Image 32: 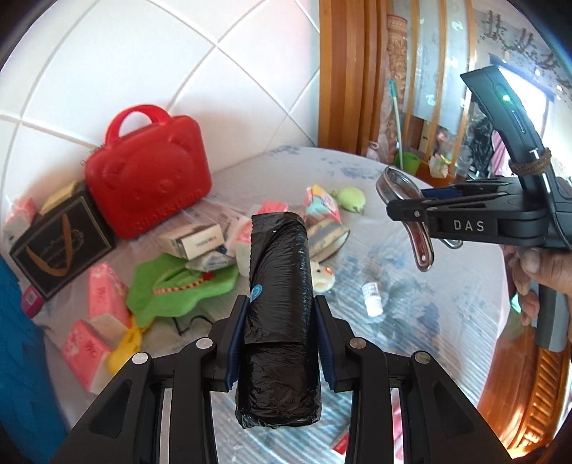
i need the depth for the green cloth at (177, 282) Approx. 33.9 centimetres.
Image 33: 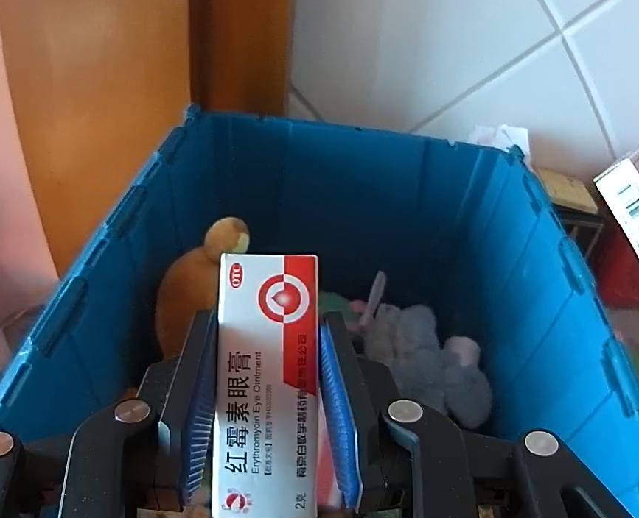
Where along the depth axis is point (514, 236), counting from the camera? Approx. 46.2 centimetres.
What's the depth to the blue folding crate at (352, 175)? Approx. 54.4 centimetres.
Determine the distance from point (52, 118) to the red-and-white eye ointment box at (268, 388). Approx. 64.1 centimetres.
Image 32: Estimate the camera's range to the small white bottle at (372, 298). Approx. 31.9 centimetres.
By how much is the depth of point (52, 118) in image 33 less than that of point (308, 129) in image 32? 36.6 centimetres.
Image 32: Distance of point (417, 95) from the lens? Approx. 113.1 centimetres.
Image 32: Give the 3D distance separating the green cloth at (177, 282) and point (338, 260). Approx. 29.5 centimetres.
